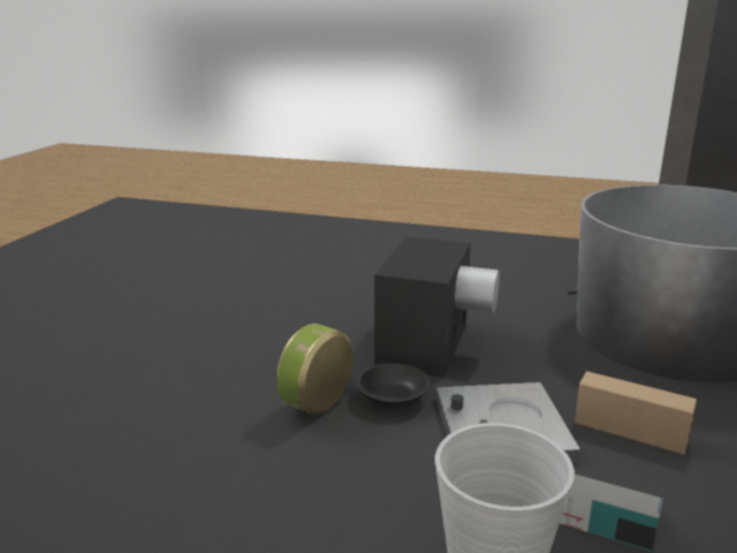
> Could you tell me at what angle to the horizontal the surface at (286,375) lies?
Around 74°.
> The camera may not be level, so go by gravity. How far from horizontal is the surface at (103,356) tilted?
Around 0°.
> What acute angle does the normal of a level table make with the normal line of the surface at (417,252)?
Around 0°.
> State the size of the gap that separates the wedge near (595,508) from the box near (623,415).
Around 3.3 inches.
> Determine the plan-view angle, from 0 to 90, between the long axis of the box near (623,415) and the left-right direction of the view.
Around 30°.
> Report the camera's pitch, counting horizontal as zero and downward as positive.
Around 23°.
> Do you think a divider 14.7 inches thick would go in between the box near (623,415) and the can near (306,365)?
Nope.
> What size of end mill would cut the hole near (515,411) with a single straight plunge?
Around 2.0 inches.
